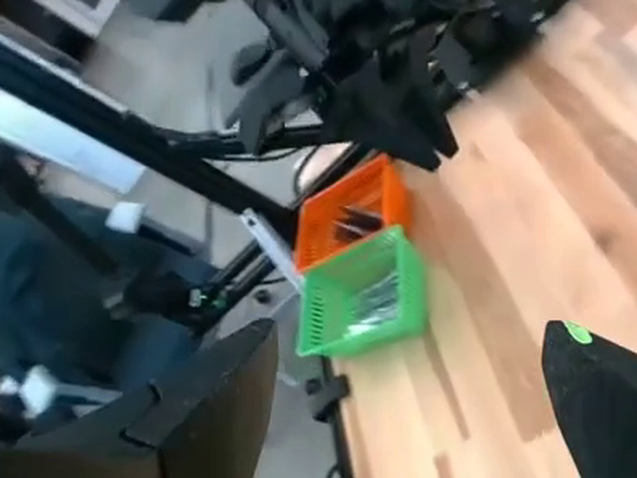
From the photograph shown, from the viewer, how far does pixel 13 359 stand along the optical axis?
5.750 feet

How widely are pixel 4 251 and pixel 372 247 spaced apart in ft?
5.22

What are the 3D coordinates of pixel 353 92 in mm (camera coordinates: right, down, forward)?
(21, -87, 311)

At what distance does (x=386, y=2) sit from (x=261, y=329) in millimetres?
258

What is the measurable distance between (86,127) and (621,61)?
56.7cm

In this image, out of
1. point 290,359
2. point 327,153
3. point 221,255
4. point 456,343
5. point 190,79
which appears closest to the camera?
point 456,343

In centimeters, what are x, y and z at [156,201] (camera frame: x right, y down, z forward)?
(-125.1, -28.5, 420.8)

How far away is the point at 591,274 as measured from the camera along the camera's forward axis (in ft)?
1.39

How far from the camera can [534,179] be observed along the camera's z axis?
0.51 meters

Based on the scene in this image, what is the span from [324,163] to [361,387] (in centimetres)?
37.1

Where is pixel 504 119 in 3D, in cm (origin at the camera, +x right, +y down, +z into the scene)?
(21.1, -13.5, 57.8)

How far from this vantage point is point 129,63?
487.9 cm

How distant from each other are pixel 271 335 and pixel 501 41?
24.03 inches

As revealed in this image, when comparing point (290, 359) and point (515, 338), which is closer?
point (515, 338)

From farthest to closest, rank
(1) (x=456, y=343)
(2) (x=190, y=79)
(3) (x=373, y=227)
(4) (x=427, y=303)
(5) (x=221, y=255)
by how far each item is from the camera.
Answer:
(2) (x=190, y=79), (5) (x=221, y=255), (3) (x=373, y=227), (4) (x=427, y=303), (1) (x=456, y=343)

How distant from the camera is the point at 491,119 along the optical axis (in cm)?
59.4

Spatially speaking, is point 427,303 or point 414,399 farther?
point 427,303

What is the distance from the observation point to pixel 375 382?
0.56 m

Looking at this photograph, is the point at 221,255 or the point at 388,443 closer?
the point at 388,443

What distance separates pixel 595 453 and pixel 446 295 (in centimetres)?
46.1

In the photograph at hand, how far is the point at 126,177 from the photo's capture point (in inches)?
182.01

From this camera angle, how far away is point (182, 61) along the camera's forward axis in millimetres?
4739

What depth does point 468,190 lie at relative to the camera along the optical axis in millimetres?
573
